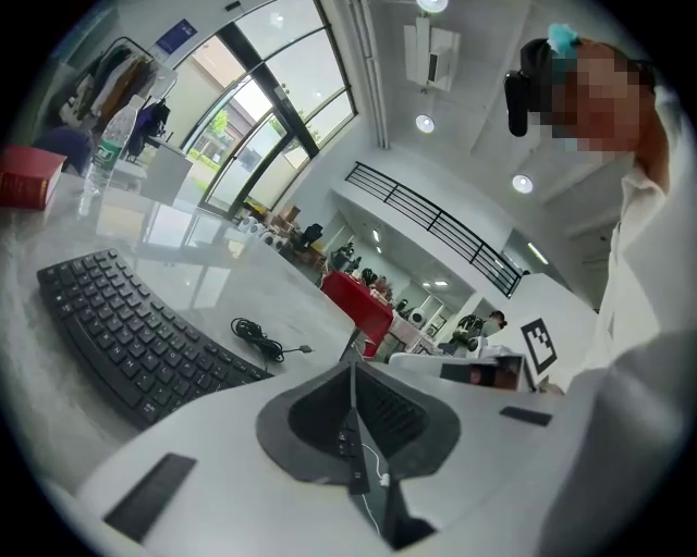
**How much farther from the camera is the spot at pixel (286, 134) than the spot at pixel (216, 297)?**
2.45 m

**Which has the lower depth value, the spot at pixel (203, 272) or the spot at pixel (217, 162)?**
the spot at pixel (203, 272)

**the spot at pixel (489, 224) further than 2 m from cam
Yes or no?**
yes

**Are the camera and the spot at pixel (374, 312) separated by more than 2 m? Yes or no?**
no

